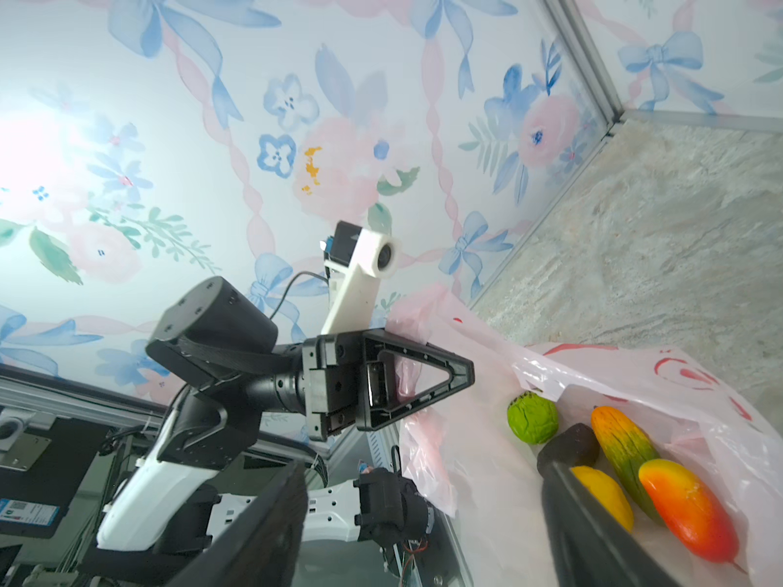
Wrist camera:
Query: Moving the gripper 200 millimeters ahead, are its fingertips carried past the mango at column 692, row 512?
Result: yes
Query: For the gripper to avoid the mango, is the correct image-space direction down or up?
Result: up
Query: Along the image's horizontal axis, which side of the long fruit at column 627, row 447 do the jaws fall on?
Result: left
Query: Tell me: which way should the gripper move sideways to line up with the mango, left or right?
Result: right
